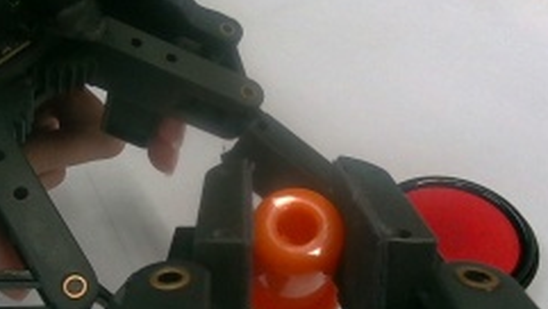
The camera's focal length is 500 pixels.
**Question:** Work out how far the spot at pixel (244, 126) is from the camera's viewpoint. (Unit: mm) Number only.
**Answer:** 141

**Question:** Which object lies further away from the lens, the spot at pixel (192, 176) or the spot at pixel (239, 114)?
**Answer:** spot at pixel (192, 176)

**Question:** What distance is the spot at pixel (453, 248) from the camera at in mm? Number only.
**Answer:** 204

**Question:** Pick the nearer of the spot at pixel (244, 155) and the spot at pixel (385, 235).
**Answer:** spot at pixel (385, 235)

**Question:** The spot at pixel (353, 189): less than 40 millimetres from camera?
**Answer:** nope

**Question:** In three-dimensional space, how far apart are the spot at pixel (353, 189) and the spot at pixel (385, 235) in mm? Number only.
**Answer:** 13

